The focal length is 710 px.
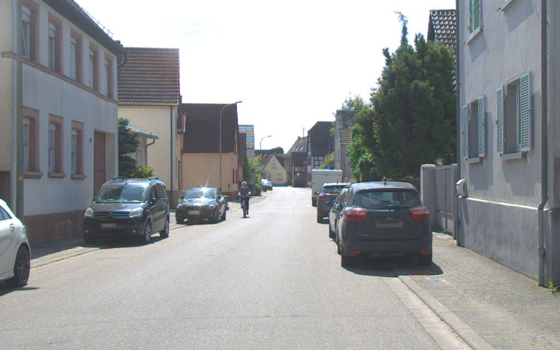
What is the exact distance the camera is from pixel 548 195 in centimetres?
1019

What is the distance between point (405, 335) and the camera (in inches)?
290

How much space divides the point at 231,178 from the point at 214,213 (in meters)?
36.0

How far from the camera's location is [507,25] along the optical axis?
12.7 m

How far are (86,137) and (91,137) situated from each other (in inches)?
19.9

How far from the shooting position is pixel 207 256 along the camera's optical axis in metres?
15.6

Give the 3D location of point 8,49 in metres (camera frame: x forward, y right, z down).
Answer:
(17.91, -6.71, -2.94)

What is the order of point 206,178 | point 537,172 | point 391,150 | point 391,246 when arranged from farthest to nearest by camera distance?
point 206,178 → point 391,150 → point 391,246 → point 537,172

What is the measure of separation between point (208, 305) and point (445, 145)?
1818cm

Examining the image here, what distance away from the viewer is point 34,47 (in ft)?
64.2

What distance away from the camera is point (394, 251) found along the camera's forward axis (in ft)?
44.0

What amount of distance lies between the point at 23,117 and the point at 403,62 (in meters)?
14.6

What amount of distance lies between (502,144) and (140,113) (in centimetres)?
3693

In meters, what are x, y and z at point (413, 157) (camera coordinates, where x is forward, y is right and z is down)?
(25.79, 4.92, -0.62)

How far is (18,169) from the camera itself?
17921 mm

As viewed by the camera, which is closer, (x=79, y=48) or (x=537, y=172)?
(x=537, y=172)

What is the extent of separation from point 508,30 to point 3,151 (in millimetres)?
12288

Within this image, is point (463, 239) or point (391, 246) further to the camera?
point (463, 239)

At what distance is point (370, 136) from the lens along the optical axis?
28.2 m

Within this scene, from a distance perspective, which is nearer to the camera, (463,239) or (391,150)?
(463,239)

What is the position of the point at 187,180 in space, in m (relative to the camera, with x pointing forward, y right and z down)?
(66.89, -8.64, 0.50)

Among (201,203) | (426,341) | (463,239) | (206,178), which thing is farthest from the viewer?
(206,178)

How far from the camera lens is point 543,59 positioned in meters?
10.6
